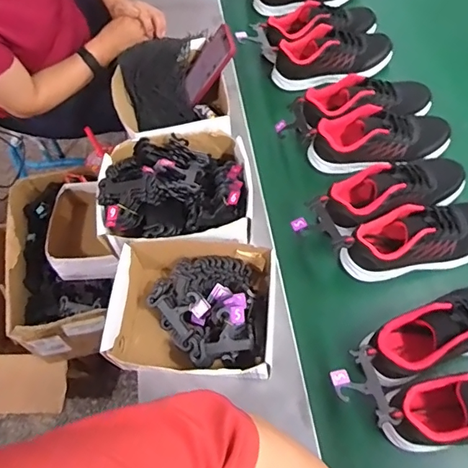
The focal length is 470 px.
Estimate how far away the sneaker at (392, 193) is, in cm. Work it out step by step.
Opposite edges: (326, 210), (463, 169)
True size across the view ≈ 24.0 cm
Size in the image = √((463 - 326)² + (210 - 169)²) = 143 px
Depth = focal length · true size / size in the image = 470 · 24.0 / 143 = 78.9 cm
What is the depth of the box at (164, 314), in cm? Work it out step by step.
Opposite edges: (106, 312), (274, 312)
True size across the view ≈ 24.8 cm
Size in the image = 274 - 106 = 168 px
Depth = focal length · true size / size in the image = 470 · 24.8 / 168 = 69.4 cm
